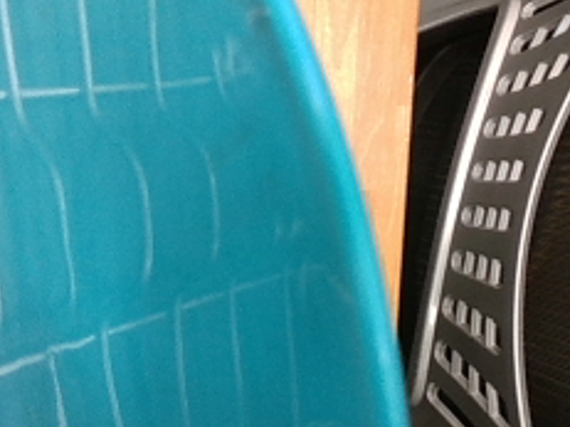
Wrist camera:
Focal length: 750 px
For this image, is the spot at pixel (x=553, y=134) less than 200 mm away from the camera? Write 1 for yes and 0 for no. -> 0
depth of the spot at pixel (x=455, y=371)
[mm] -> 591 mm
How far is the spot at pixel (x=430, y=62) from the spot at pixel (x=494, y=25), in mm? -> 104 mm
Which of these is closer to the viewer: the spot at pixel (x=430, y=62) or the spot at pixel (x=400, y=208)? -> the spot at pixel (x=400, y=208)
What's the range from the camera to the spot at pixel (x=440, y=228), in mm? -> 605 mm
